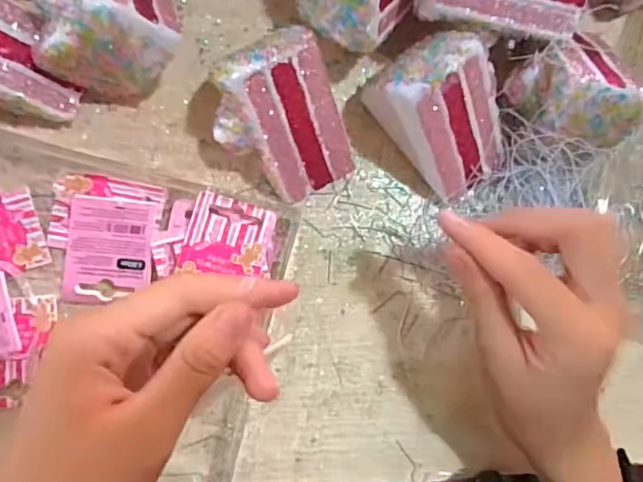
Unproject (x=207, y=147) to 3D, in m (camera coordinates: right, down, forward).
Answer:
(-0.067, -0.055, 0.337)

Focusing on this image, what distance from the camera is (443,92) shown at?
289 mm

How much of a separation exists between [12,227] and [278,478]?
0.205 m

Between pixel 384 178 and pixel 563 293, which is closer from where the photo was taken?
pixel 563 293

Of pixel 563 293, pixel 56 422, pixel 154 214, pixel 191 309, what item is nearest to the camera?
pixel 56 422

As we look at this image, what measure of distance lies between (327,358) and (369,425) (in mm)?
47

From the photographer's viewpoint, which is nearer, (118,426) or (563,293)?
(118,426)

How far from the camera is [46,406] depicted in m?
0.194

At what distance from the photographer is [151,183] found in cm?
32.6

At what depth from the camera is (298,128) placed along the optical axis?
0.305 meters

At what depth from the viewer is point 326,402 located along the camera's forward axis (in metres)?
0.336

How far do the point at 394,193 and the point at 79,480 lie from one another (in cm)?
22.7

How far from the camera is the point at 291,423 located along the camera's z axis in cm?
33.3

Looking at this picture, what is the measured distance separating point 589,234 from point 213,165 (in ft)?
0.670

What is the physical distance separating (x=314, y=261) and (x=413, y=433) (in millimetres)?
118

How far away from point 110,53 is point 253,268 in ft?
0.430

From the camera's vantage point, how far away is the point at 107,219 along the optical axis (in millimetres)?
313

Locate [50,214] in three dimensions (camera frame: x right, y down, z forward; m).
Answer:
(-0.151, -0.015, 0.319)

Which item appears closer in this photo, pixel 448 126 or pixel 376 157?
pixel 448 126

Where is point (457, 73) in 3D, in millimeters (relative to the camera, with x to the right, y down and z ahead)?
(69, -85, 289)

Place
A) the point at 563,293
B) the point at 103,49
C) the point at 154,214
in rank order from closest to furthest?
1. the point at 563,293
2. the point at 103,49
3. the point at 154,214

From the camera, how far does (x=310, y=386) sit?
336mm

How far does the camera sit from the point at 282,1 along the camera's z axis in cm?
34.6
